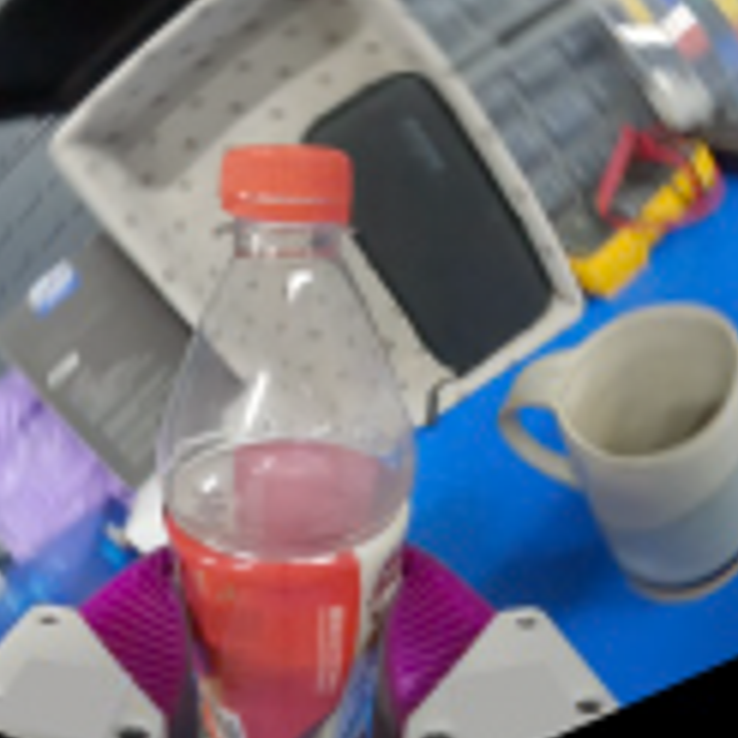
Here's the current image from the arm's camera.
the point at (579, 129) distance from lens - 0.410 m
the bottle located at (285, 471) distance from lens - 0.092 m
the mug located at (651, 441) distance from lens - 0.207 m
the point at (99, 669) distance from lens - 0.072 m
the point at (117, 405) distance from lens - 0.404 m
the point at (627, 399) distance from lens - 0.200 m
